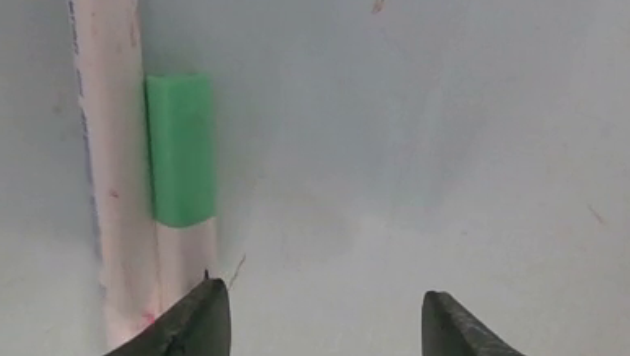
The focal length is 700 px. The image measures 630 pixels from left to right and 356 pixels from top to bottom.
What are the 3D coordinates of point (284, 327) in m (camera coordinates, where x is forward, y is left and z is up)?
(0.165, 0.007, -0.036)

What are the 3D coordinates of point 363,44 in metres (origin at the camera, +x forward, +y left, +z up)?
(0.152, -0.011, 0.028)

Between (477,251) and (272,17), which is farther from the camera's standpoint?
(477,251)

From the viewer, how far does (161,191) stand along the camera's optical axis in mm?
146

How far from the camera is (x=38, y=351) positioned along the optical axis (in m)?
0.156

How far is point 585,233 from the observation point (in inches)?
6.84

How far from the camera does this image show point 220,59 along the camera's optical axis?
14.7 cm

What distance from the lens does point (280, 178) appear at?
0.156 m

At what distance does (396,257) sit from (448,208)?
0.017 m

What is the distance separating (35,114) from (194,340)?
62mm

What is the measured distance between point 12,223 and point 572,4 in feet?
0.432

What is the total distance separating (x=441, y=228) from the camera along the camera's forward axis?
16.6 centimetres

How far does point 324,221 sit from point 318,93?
0.096 ft

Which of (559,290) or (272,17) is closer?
(272,17)

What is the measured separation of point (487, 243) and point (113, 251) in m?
0.087

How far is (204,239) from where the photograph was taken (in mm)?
151

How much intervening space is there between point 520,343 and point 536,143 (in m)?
0.053

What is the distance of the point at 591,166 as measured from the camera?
0.169 meters

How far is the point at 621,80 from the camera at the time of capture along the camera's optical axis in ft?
0.542

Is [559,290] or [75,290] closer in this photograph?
[75,290]

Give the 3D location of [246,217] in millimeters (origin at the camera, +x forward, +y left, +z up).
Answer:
(156, 15, -9)
